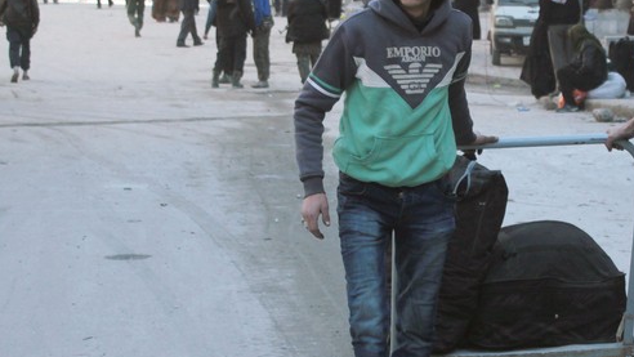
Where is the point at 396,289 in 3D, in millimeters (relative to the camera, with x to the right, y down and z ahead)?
(278, 389, 5304)

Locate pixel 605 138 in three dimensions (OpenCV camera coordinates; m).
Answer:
(1.07, -0.15, 5.57)

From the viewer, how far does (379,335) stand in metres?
4.84

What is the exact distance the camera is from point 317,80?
15.9 ft

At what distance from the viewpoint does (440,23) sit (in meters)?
4.88

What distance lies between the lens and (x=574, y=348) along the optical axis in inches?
223

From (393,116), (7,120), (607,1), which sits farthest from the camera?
(607,1)

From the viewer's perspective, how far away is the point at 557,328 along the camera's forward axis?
5.69 metres

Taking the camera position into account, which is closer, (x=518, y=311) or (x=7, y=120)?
(x=518, y=311)

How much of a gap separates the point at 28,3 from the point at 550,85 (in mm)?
7785

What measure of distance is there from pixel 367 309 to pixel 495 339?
95cm

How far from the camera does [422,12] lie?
16.0 feet

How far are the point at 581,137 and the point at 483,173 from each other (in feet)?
1.34

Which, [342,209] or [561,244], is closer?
[342,209]

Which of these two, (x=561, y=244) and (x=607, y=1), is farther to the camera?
(x=607, y=1)

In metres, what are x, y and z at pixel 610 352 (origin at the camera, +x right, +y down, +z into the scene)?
(1.10, 0.65, 5.63)

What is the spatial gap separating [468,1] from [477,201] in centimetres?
2426

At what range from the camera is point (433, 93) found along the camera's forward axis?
4.87m

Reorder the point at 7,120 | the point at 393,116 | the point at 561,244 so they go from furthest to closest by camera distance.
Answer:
the point at 7,120, the point at 561,244, the point at 393,116

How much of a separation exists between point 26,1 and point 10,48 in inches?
28.5

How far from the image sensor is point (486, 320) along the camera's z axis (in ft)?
18.4

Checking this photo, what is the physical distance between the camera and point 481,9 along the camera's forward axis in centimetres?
4214

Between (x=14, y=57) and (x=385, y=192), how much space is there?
1779cm
